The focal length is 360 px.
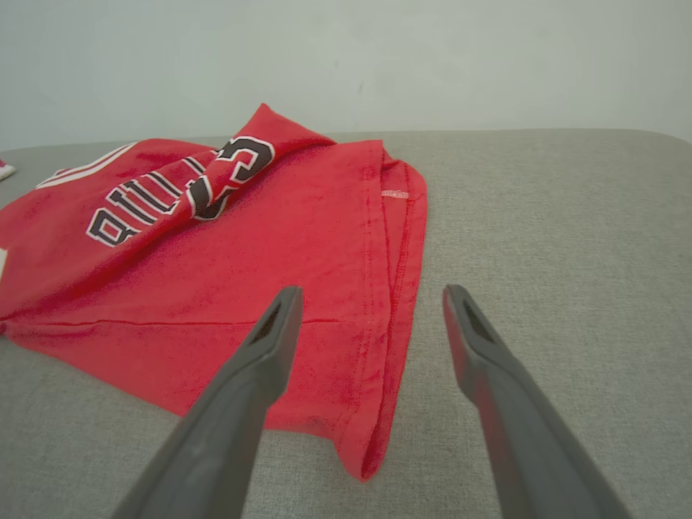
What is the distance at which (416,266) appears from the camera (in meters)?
0.252

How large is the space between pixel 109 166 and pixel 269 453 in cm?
29.5

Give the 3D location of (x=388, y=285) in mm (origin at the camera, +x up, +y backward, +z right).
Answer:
(-17, -240, 29)

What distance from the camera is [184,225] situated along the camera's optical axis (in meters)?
0.295

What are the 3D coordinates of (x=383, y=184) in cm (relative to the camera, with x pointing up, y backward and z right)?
(6.9, -32.0, 3.4)

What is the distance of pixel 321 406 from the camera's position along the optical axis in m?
0.193

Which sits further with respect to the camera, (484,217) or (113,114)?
(113,114)

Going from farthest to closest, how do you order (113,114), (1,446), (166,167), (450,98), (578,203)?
(113,114) > (450,98) > (166,167) > (578,203) > (1,446)

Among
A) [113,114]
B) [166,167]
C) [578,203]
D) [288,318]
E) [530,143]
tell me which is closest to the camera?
[288,318]

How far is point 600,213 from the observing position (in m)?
0.275

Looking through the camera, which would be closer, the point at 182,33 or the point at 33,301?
the point at 33,301

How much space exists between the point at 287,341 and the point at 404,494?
0.439 feet

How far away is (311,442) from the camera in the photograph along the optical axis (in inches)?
7.62

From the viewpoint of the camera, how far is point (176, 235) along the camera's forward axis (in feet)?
0.948

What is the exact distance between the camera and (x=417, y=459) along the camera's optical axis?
181 mm

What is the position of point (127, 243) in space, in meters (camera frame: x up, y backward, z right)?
(0.012, -0.270, -0.157)

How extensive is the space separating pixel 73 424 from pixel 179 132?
0.549 meters

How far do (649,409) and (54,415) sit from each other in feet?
1.140

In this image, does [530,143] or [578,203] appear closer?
[578,203]

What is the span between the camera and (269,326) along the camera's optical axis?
0.308 ft

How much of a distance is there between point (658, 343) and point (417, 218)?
18.2 cm

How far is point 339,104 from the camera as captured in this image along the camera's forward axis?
561mm

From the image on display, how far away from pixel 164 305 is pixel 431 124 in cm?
46.9
